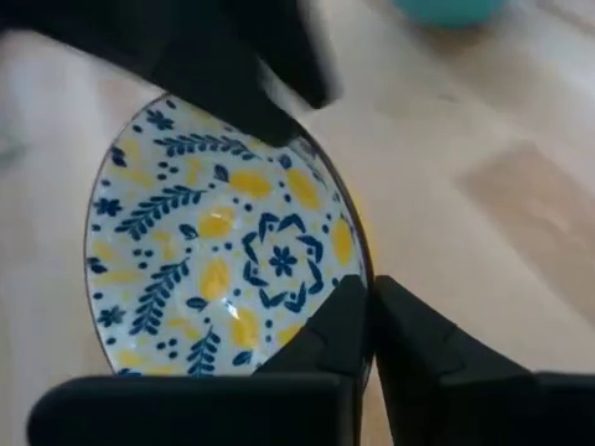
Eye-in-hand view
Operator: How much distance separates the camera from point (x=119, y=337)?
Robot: Approx. 15.5 centimetres
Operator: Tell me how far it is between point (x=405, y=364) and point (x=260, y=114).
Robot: Approx. 6.5 centimetres
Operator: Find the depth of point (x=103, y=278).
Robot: Approx. 15.7 centimetres
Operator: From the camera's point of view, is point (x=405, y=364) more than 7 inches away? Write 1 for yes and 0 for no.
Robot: 0
